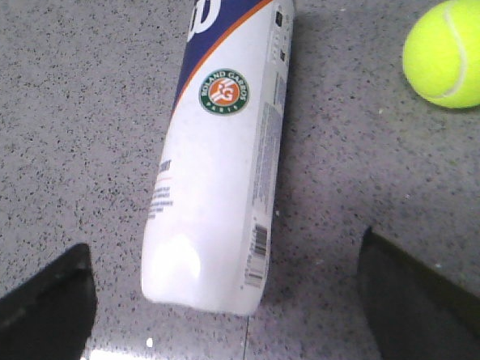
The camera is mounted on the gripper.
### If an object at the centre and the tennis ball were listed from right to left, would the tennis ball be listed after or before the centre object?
Before.

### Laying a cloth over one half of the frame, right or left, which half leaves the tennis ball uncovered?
Left.

